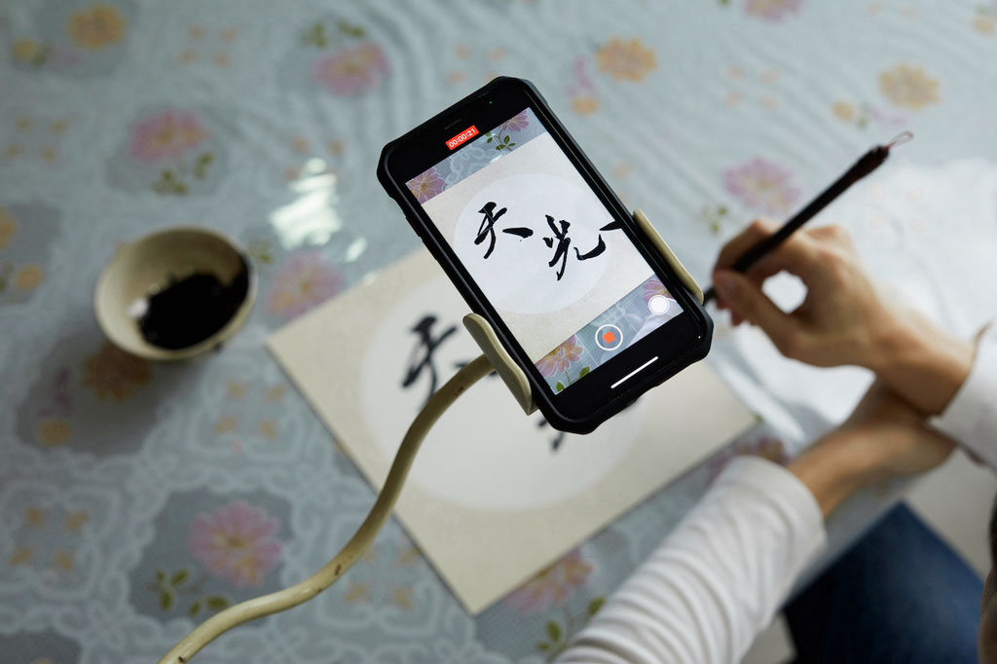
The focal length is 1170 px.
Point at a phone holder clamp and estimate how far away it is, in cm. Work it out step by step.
Position in the image: (503, 355)
Endpoints: (492, 365), (673, 251)
Span in pixels = √((673 - 492)² + (365 - 251)²) = 214 px
Actual span ≈ 9.7 cm
Distance = focal length × actual span / span in pixels = 1170 × 9.7 / 214 = 53.0 cm
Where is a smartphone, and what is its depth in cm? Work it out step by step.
Position in the image: (545, 253)
Endpoints: (438, 116), (650, 387)
Span in pixels = √((650 - 438)² + (387 - 116)²) = 344 px
Actual span ≈ 16.5 cm
Distance = focal length × actual span / span in pixels = 1170 × 16.5 / 344 = 56.1 cm
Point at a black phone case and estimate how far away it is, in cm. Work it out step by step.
Position in the image: (485, 310)
Endpoints: (424, 122), (649, 387)
Span in pixels = √((649 - 424)² + (387 - 122)²) = 348 px
Actual span ≈ 16.3 cm
Distance = focal length × actual span / span in pixels = 1170 × 16.3 / 348 = 54.8 cm
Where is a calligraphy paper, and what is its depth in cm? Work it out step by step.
Position in the image: (487, 438)
Endpoints: (267, 342), (642, 498)
Span in pixels = √((642 - 267)² + (498 - 342)²) = 406 px
Actual span ≈ 27.9 cm
Distance = focal length × actual span / span in pixels = 1170 × 27.9 / 406 = 80.4 cm
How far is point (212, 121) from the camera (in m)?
0.90
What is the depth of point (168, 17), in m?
0.94
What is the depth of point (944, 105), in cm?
93.0
